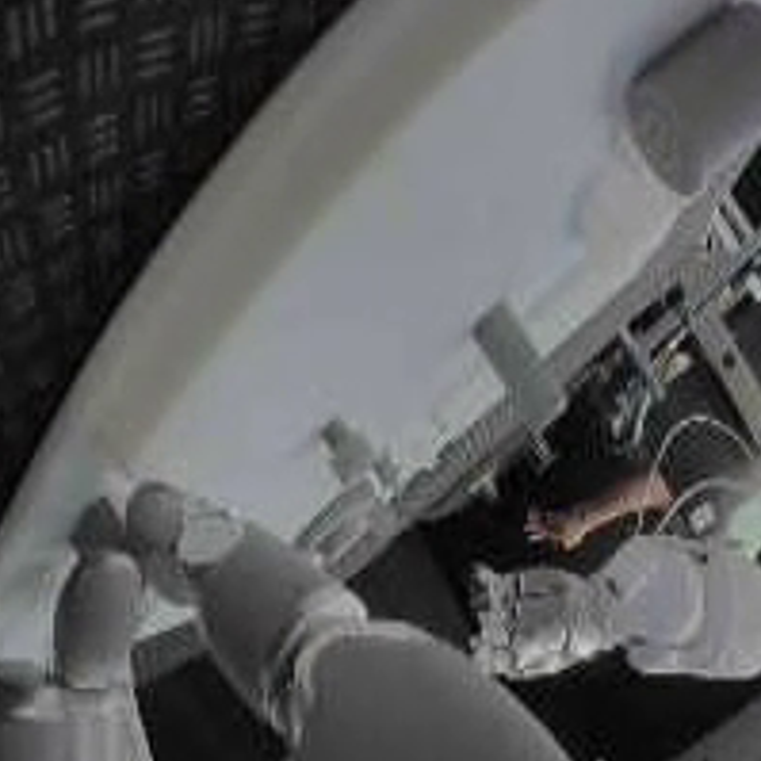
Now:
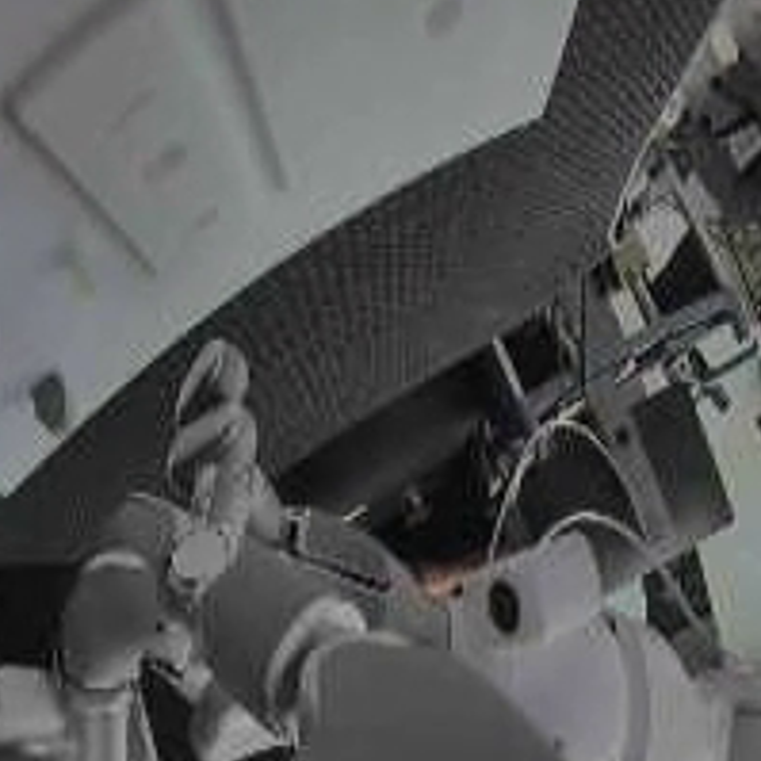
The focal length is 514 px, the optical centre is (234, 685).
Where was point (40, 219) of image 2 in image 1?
[413, 439]
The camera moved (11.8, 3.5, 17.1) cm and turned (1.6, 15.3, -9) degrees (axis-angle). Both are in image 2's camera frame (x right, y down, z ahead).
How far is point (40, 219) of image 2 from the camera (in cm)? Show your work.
In image 1: (413, 439)
Lens distortion: too large to triangulate
Depth by eye: about 15.1 cm
